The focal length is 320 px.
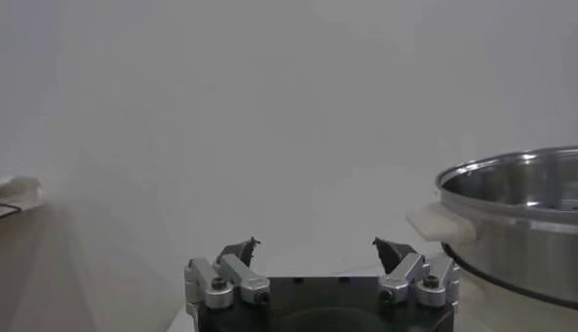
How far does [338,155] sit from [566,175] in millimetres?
347

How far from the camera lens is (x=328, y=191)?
0.637 metres

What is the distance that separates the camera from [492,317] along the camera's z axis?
288mm

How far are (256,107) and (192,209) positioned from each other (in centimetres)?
23.7

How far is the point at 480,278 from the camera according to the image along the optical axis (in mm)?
285

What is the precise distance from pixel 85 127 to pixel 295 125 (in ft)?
1.275

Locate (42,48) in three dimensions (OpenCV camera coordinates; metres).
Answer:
(-0.431, -0.206, 0.572)

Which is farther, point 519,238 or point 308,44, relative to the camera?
point 308,44

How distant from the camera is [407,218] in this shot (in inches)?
13.74

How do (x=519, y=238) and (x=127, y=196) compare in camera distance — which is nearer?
(x=519, y=238)

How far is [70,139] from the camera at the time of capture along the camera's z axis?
60.3 centimetres

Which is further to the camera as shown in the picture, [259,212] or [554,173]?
[259,212]

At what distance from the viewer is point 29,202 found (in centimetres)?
57.3

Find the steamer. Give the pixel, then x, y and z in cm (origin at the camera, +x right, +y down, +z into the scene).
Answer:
(531, 225), at (18.5, 4.5, 23.5)

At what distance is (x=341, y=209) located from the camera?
2.117ft

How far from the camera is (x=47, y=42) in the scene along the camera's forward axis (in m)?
0.571

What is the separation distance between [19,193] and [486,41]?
89.2 cm

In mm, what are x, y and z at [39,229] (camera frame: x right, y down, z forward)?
(-488, 124, 635)
